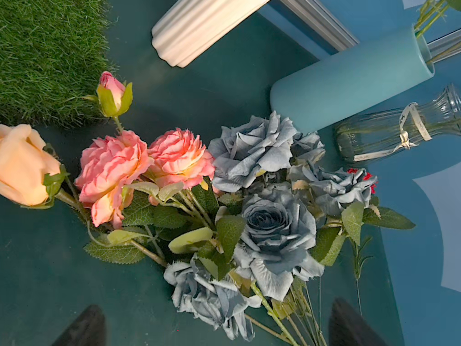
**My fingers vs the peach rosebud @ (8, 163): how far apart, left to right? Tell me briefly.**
Probably 130mm to the left.

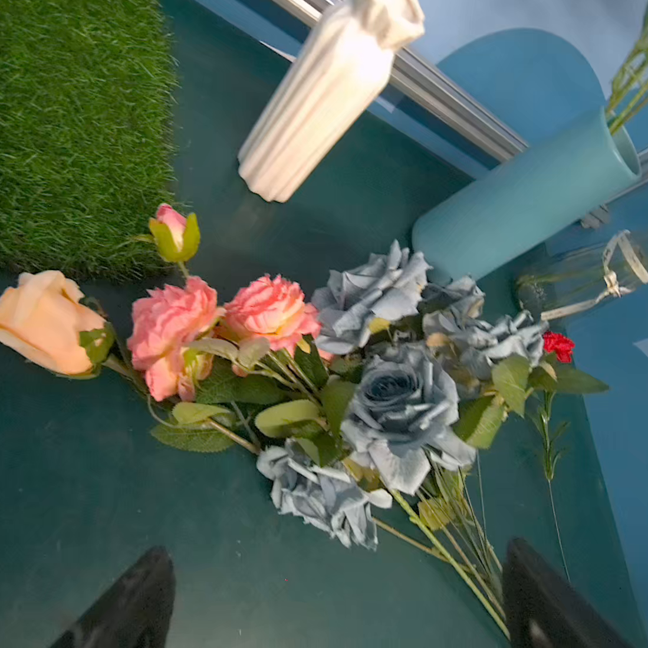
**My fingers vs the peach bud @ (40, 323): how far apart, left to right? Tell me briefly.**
Probably 148mm to the left.

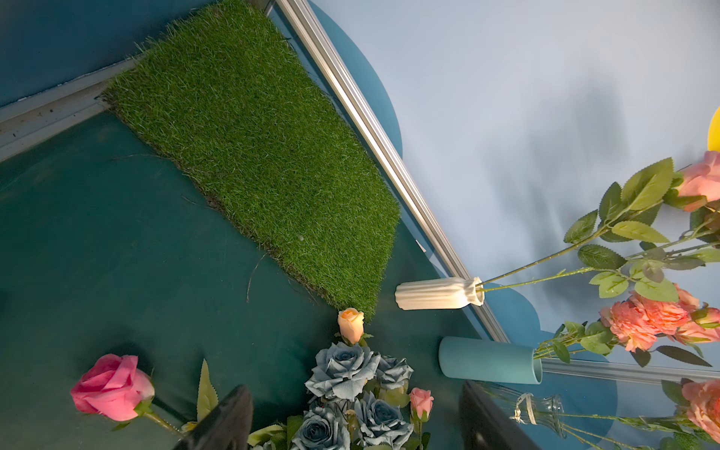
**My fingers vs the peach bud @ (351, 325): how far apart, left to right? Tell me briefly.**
Probably 7mm to the left.

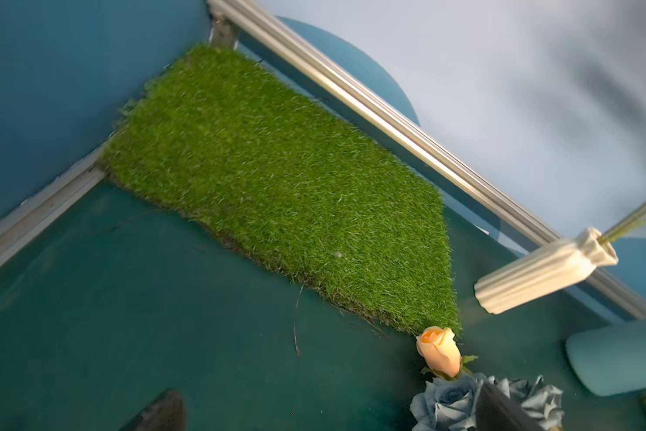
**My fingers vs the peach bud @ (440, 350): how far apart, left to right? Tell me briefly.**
Probably 125mm to the right.

